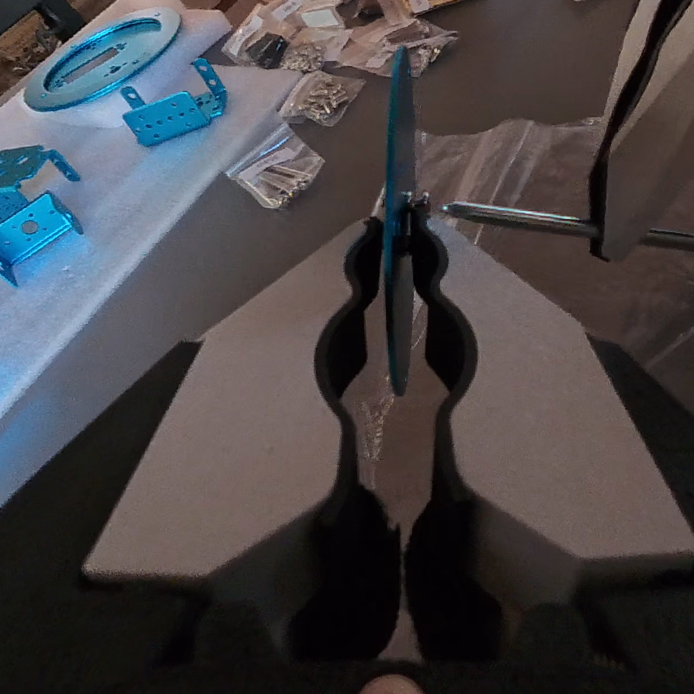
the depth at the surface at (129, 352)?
Depth: 0.284 metres.

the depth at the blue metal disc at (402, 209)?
Depth: 0.127 metres.

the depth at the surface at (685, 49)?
Depth: 0.119 metres.

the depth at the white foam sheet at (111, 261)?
Depth: 0.321 metres.

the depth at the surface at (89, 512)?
Depth: 0.075 metres.

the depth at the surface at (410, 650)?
Depth: 0.172 metres.

